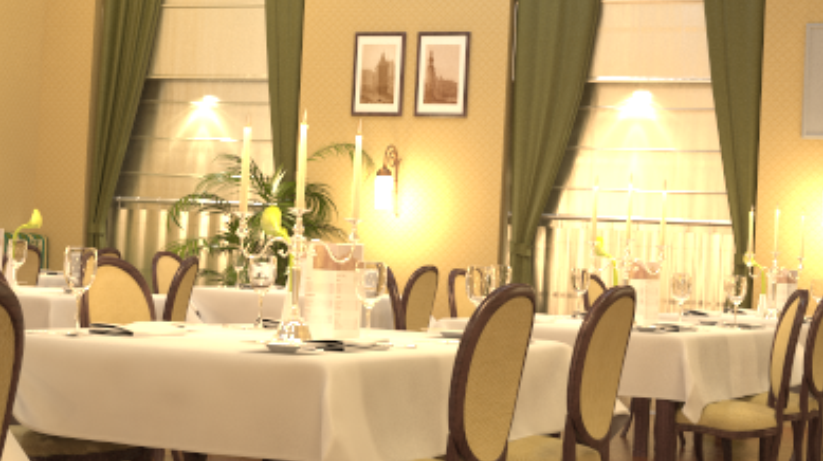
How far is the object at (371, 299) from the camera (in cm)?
502.9
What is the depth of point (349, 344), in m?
4.828
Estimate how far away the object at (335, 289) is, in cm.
540.9
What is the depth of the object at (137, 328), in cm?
506.5
